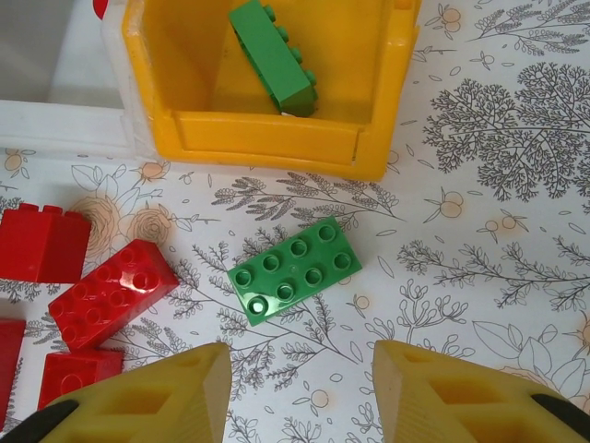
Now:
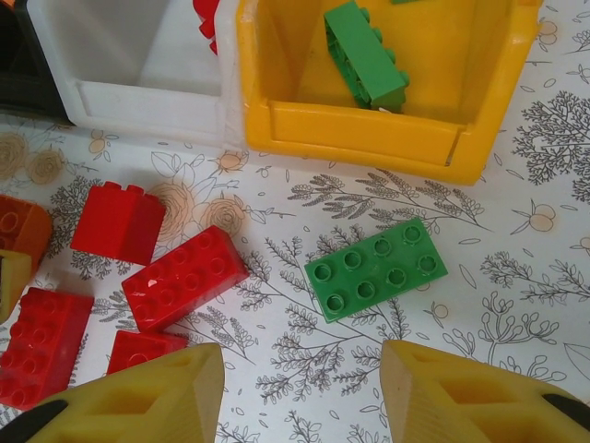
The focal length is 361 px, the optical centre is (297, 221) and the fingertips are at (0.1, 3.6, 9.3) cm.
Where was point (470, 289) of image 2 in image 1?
[388, 279]
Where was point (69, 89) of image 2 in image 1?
out of view
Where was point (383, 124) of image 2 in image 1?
[288, 128]
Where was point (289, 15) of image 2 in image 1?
[189, 19]
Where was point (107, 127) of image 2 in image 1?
[15, 146]
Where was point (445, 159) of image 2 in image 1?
[350, 158]
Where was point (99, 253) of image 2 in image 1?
[18, 278]
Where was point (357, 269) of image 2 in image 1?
[276, 272]
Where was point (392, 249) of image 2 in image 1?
[308, 250]
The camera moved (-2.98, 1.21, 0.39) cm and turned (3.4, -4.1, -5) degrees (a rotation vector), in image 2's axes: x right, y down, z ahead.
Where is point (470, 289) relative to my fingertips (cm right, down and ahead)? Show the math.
In image 1: (388, 279)
Lens distortion: small
With the camera's turn undone = (388, 279) rotated by (-3.4, 4.1, 5) degrees = (411, 312)
Shift in x = 411 - 470 = -59 px
Pixels from centre = 411 - 297 = 114 px
Depth = (focal length × move right - pixels from centre × move ahead) / shift = (361 × (-2.98) - 114 × 0.39) / (-59) = (-1075.78 - 44.46) / (-59) = -1120.24 / (-59) = 19.0 cm
Right of the camera = (x - centre x) × depth / focal length = (470 - 297) × 19.0 / 361 = 9.1 cm
Down from the camera = (y - centre y) × depth / focal length = (289 - 221) × 19.0 / 361 = 3.6 cm
From the fingertips = (right, down, depth) - fingertips = (9.1, 3.6, 19.0) - (0.1, 3.6, 9.3) = (9.0, 0.0, 9.7) cm
Would the fingertips close on that exact spot? no
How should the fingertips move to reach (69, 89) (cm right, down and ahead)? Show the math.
In image 1: out of view, so can't triangulate
Depth by eye ≈ 20.8 cm
Right of the camera ≈ -13.3 cm
Down from the camera ≈ -7.7 cm
From the fingertips = (right, down, depth) - fingertips = (-13.3, -7.7, 20.8) - (0.1, 3.6, 9.3) = (-13.4, -11.3, 11.5) cm
Would the fingertips close on that exact spot? no
